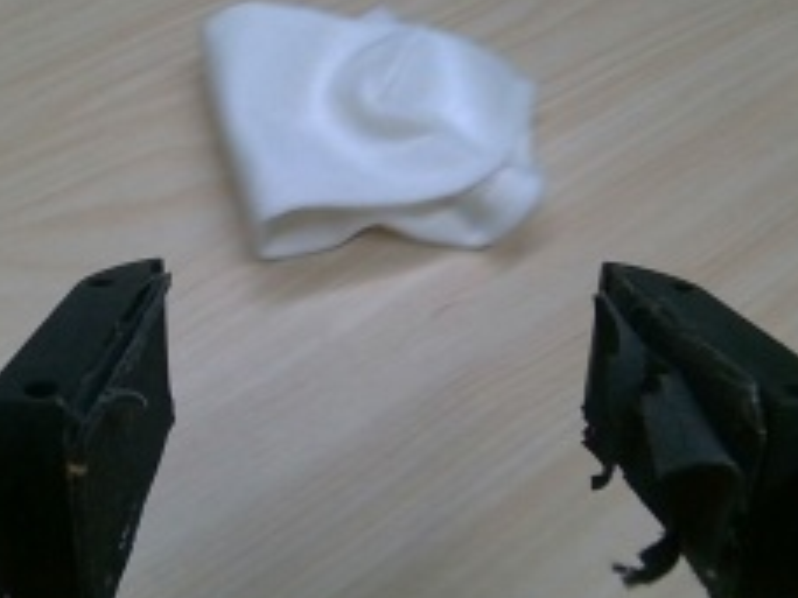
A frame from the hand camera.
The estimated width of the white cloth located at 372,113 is 8.2 cm.
